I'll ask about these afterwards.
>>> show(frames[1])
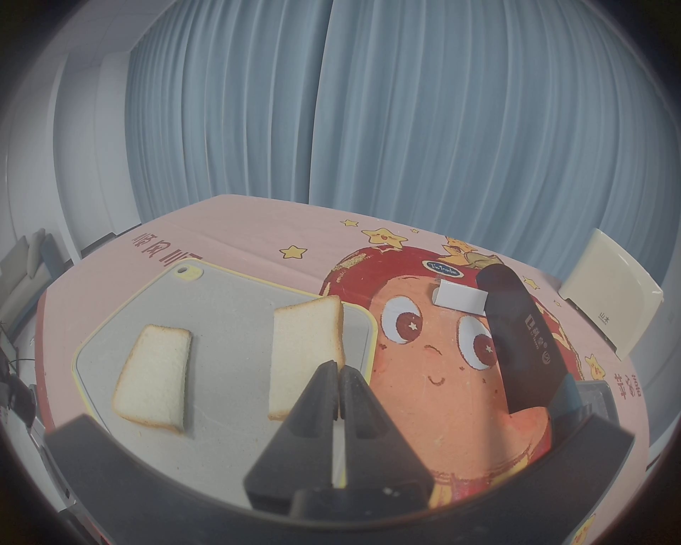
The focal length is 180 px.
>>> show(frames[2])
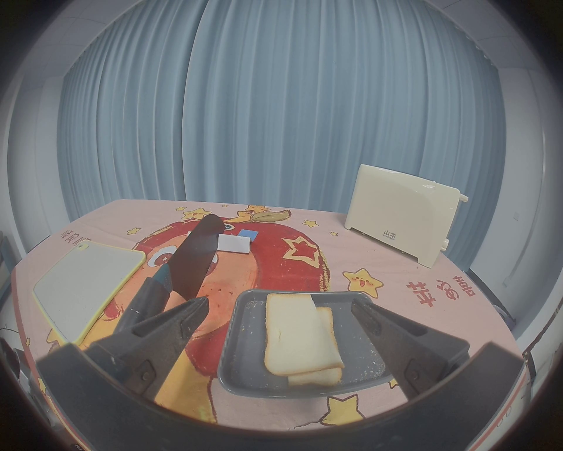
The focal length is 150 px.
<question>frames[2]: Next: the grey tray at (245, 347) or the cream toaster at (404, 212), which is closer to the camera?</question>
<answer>grey tray</answer>
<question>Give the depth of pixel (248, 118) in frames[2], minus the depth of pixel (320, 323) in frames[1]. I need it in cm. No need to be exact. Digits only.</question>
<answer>62</answer>
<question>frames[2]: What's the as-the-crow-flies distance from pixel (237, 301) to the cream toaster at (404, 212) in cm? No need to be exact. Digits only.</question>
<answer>32</answer>
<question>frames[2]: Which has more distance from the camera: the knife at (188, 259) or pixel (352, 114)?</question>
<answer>pixel (352, 114)</answer>
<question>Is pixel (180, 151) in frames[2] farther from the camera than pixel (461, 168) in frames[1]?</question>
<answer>yep</answer>
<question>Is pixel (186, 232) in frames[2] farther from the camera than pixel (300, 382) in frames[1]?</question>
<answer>yep</answer>
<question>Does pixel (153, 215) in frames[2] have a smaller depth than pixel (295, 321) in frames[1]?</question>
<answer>nope</answer>
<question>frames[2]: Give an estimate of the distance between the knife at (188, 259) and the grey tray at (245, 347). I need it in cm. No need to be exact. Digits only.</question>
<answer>11</answer>
